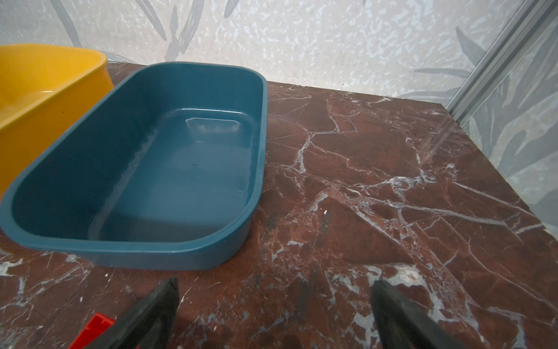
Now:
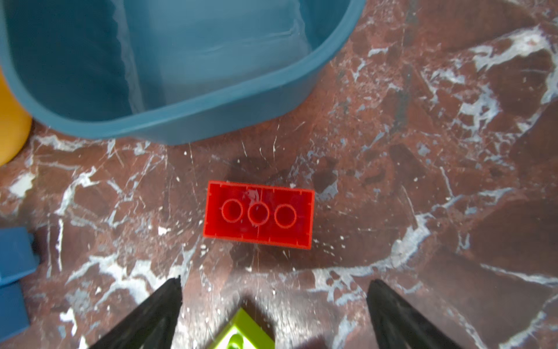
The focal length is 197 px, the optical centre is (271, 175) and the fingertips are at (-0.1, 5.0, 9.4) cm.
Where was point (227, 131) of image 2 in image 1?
[151, 268]
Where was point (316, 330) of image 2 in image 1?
out of view
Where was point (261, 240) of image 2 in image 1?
out of view
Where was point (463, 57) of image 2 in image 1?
[359, 270]
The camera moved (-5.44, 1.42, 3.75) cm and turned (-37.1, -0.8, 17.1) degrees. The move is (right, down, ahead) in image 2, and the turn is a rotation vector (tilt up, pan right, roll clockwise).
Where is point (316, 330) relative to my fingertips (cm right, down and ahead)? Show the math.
Same point in image 1: out of view, so can't triangulate
Depth by eye ≈ 13.0 cm
Right of the camera ≈ 3.0 cm
Down from the camera ≈ 9.6 cm
Offset = (right, down, depth) - fingertips = (3.0, 9.6, 13.0) - (-0.1, 5.0, 9.4) = (3.1, 4.6, 3.6) cm
Between the fingers? no
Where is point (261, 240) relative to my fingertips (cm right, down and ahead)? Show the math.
Same point in image 1: out of view, so can't triangulate
Depth by eye ≈ 11.5 cm
Right of the camera ≈ -0.6 cm
Down from the camera ≈ 3.6 cm
Offset = (right, down, depth) - fingertips = (-0.6, 3.6, 11.5) - (-0.1, 5.0, 9.4) = (-0.5, -1.4, 2.1) cm
Between the fingers? no
